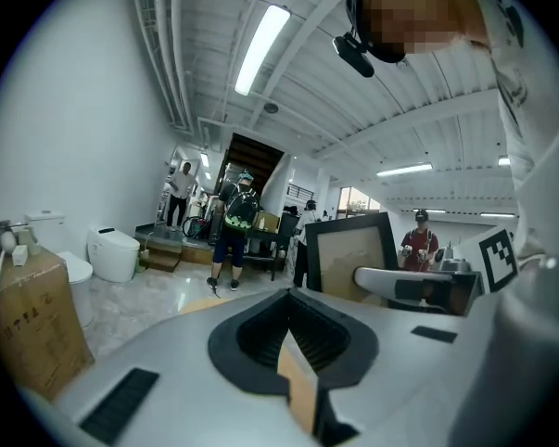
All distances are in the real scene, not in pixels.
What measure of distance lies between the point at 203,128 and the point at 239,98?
3.546 feet

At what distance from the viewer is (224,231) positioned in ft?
5.406

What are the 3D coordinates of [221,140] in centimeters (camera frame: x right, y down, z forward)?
(-142.7, -200.3, 298.4)

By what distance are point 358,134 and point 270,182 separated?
2.496 m

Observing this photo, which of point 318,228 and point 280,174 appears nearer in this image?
point 318,228

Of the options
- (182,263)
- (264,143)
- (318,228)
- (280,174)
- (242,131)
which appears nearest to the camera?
(318,228)

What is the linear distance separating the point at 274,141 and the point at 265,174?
4.000ft

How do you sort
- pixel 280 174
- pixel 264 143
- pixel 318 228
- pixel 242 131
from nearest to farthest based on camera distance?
pixel 318 228 < pixel 242 131 < pixel 264 143 < pixel 280 174

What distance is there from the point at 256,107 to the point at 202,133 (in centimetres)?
154.9

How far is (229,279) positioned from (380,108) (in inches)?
130.62

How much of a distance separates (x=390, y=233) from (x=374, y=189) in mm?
5044

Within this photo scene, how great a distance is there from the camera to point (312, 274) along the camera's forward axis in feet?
0.568

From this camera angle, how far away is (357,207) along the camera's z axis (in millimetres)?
4945

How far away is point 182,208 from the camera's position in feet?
10.579

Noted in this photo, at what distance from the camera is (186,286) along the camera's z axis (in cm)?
150.5

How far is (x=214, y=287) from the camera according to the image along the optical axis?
1.600m

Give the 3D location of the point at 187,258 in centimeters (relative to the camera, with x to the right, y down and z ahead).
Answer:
(-158.3, 59.9, 215.9)

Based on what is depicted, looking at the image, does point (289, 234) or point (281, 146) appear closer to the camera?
point (281, 146)

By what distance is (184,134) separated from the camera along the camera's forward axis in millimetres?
2739

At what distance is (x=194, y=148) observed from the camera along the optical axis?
3.214 m

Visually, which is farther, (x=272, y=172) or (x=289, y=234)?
(x=272, y=172)

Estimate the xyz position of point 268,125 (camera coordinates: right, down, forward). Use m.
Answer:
(-0.230, -1.895, 2.393)

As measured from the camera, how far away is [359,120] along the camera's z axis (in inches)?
66.74
